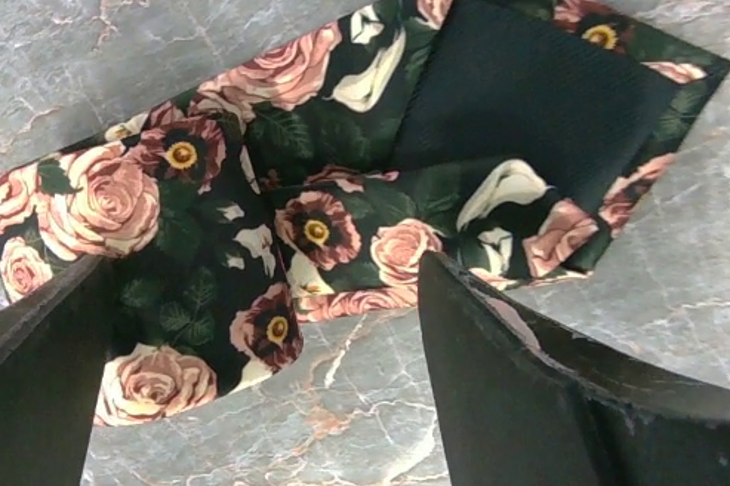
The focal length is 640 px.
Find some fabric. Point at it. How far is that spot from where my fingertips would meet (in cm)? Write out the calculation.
Where the fingertips would meet: pixel (263, 270), depth: about 14.9 cm
Fabric: pixel (459, 125), depth: about 15.0 cm
Forward = object depth - fingertip depth = 15.0 - 14.9 = 0.1 cm
Right of the fingertips: about 4.6 cm
Down from the fingertips: about -3.4 cm
Total distance = sqrt(forward^2 + right^2 + down^2) = sqrt(0.1^2 + 4.6^2 + (-3.4)^2) = 5.7 cm
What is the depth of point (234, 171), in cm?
15.1
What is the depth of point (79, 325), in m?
0.120
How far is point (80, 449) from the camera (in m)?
0.122
